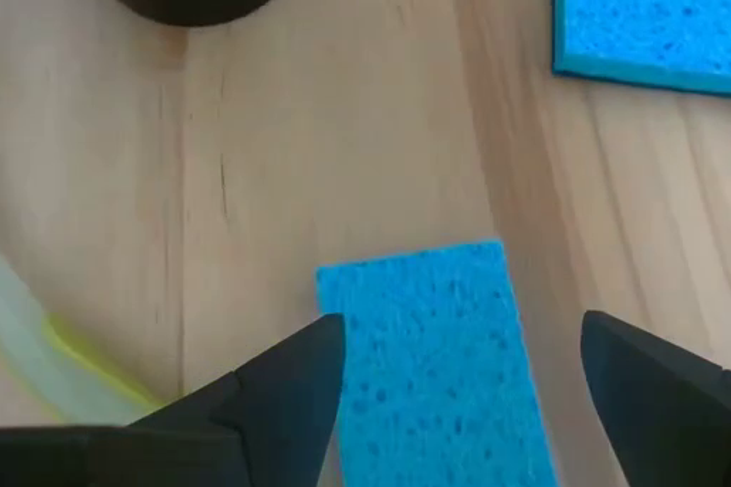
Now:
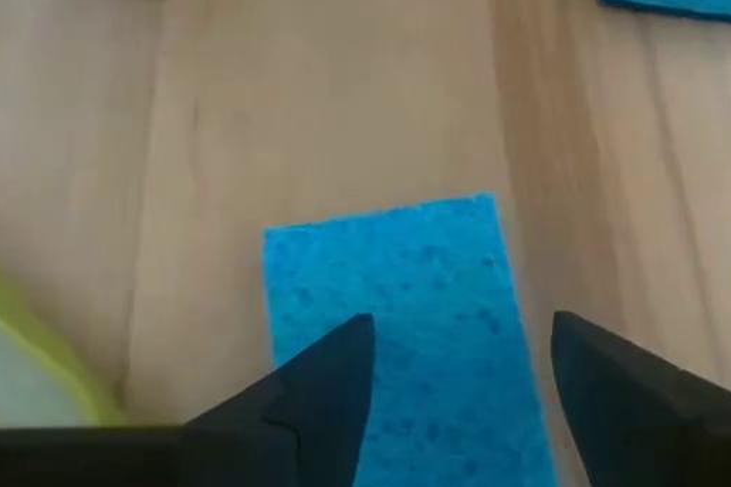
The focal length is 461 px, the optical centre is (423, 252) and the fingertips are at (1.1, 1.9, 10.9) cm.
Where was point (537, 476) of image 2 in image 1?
[537, 457]
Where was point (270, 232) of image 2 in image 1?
[323, 269]
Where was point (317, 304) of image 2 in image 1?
[363, 327]
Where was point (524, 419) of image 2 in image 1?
[527, 416]
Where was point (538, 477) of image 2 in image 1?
[538, 458]
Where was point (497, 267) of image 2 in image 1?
[504, 299]
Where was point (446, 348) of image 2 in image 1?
[467, 361]
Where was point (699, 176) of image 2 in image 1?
[634, 211]
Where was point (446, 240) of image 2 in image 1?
[465, 277]
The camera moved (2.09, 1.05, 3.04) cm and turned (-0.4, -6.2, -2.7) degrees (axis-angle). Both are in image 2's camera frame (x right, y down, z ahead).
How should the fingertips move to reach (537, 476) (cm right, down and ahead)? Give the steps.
Match in image 1: (537, 457)
Lens distortion: small
With the camera's turn undone = (537, 457) rotated by (0.4, 6.2, 2.7) degrees = (581, 466)
Parallax in x = 581 - 537 = 44 px
Pixels from centre = 581 - 423 = 158 px
Depth = (focal length × move right - pixels from centre × move ahead) / parallax = (461 × 2.09 - 158 × 3.04) / 44 = (963.49 - 480.32) / 44 = 483.17 / 44 = 11.0 cm
Right of the camera = (x - centre x) × depth / focal length = (537 - 423) × 11.0 / 461 = 2.7 cm
Down from the camera = (y - centre y) × depth / focal length = (476 - 252) × 11.0 / 461 = 5.3 cm
Offset = (right, down, depth) - fingertips = (2.7, 5.3, 11.0) - (1.1, 1.9, 10.9) = (1.6, 3.4, 0.1) cm
Between the fingers? no
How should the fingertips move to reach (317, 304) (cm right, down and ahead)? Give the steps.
Match in image 1: (363, 327)
Lens distortion: small
With the camera's turn undone = (363, 327) rotated by (0.4, 6.2, 2.7) degrees = (410, 321)
Parallax in x = 410 - 317 = 93 px
Pixels from centre = 410 - 423 = -13 px
Depth = (focal length × move right - pixels from centre × move ahead) / parallax = (461 × 2.09 - (-13) × 3.04) / 93 = (963.49 - (-39.52)) / 93 = 1003.01 / 93 = 10.8 cm
Right of the camera = (x - centre x) × depth / focal length = (317 - 423) × 10.8 / 461 = -2.5 cm
Down from the camera = (y - centre y) × depth / focal length = (304 - 252) × 10.8 / 461 = 1.2 cm
Offset = (right, down, depth) - fingertips = (-2.5, 1.2, 10.8) - (1.1, 1.9, 10.9) = (-3.6, -0.7, -0.1) cm
Between the fingers? maybe
